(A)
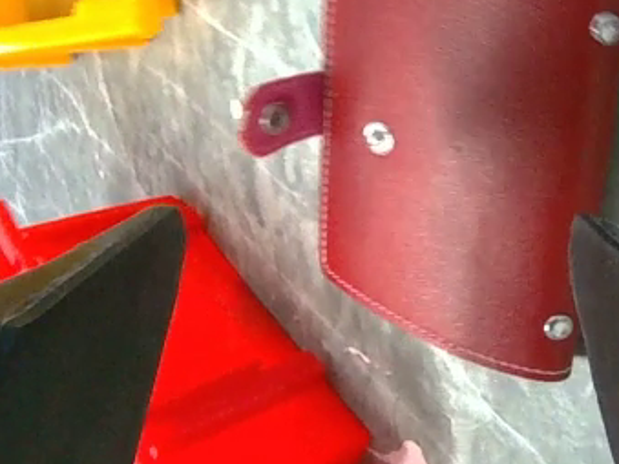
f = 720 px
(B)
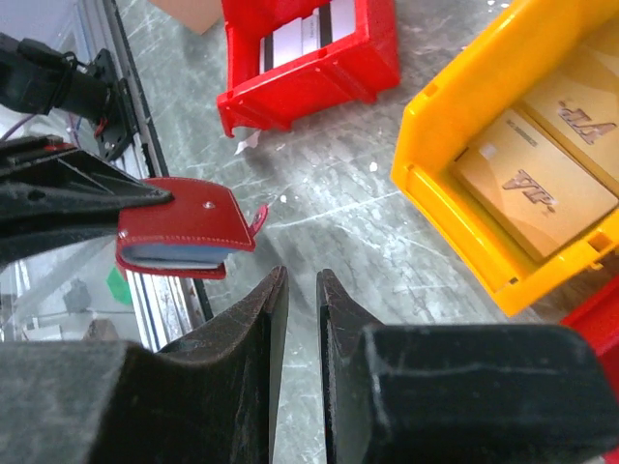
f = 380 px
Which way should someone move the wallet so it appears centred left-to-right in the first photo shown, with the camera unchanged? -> left
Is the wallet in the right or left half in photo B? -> left
